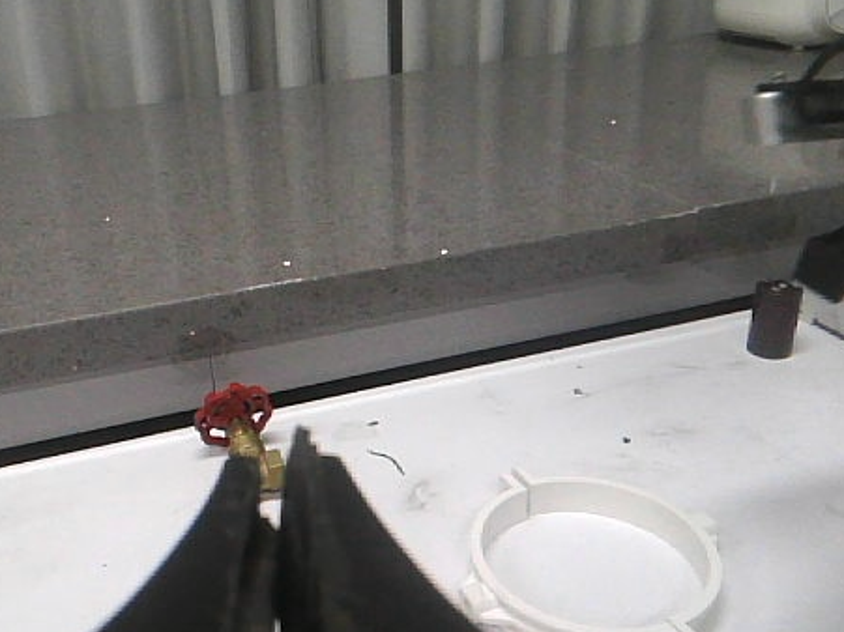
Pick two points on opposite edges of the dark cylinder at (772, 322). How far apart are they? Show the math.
Real size ≈ 5.8 cm
Opposite edges: (767, 358), (780, 281)
Apparent size = √((780 - 767)² + (358 - 281)²) = 78 px
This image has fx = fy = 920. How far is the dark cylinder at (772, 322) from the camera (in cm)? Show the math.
Distance from the camera = focal length × real size / apparent size = 920 × 5.8 / 78 = 68.4 cm
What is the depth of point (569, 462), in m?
0.570
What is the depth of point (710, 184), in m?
0.725
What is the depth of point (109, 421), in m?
0.627
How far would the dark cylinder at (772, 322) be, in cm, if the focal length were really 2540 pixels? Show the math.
Distance from the camera = focal length × real size / apparent size = 2540 × 5.8 / 78 = 188.9 cm
